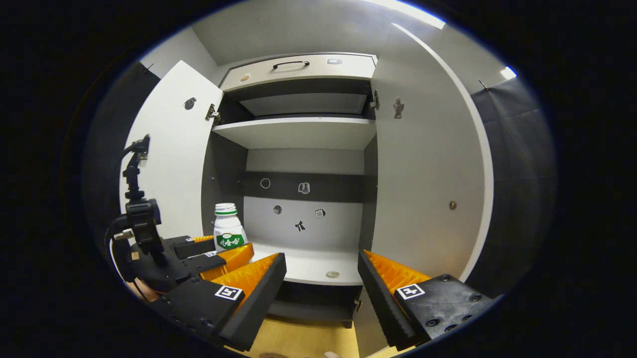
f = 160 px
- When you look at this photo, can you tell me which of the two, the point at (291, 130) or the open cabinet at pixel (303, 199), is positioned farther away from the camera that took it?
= open cabinet at pixel (303, 199)
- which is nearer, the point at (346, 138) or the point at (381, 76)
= point at (381, 76)
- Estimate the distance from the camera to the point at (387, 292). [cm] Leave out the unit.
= 7.0
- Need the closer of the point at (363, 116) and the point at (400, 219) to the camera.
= point at (400, 219)
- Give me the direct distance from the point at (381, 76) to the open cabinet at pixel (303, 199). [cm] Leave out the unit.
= 51.2
